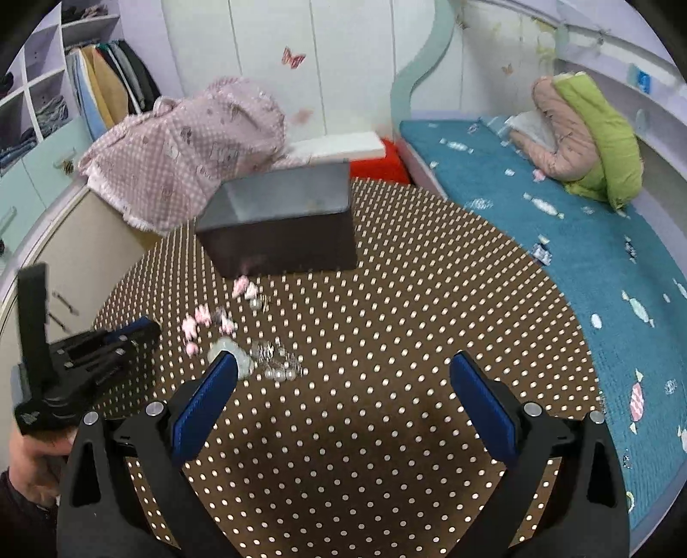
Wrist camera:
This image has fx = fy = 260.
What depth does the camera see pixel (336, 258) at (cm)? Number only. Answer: 23.2
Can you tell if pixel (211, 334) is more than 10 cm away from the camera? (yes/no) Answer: Yes
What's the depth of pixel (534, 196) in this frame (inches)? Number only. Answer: 29.6
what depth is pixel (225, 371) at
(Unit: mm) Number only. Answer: 96
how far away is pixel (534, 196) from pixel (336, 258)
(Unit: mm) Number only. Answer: 922
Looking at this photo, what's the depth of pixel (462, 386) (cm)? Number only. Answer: 9.5
